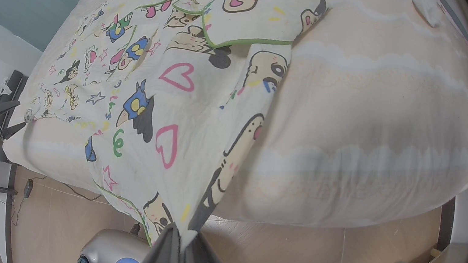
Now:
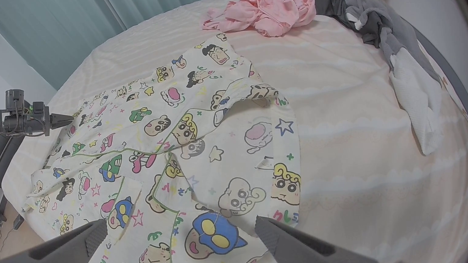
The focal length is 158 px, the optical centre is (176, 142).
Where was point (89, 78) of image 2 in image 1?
[82, 12]
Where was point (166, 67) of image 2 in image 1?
out of view
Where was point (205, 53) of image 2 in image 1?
out of view
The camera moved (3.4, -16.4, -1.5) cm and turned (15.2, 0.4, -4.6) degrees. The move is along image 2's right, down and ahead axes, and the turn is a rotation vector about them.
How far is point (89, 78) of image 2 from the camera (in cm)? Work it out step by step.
In image 1: (82, 12)
Lens distortion: too large to triangulate
Depth ≈ 68.8 cm
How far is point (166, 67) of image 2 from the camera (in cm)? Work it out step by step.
In image 1: out of view, so can't triangulate
Depth ≈ 33.2 cm
